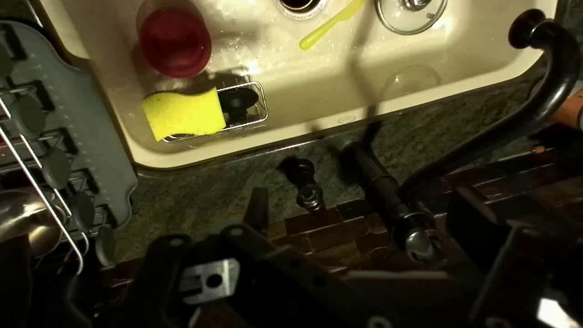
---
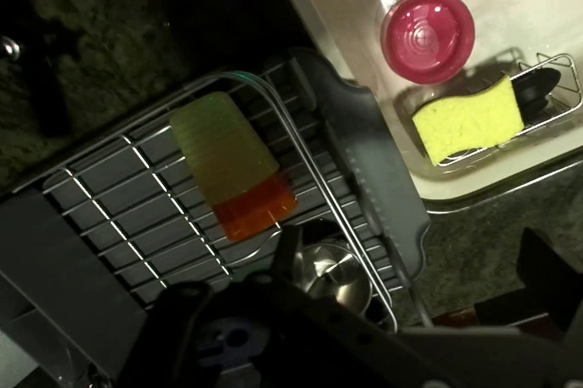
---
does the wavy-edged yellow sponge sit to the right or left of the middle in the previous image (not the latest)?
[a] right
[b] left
b
